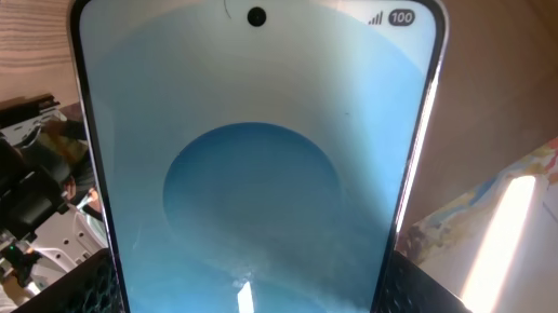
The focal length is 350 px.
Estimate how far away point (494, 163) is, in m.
0.864
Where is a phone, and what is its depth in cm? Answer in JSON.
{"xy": [256, 84], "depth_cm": 7.0}
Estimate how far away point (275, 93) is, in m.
0.071
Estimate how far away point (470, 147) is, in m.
0.853
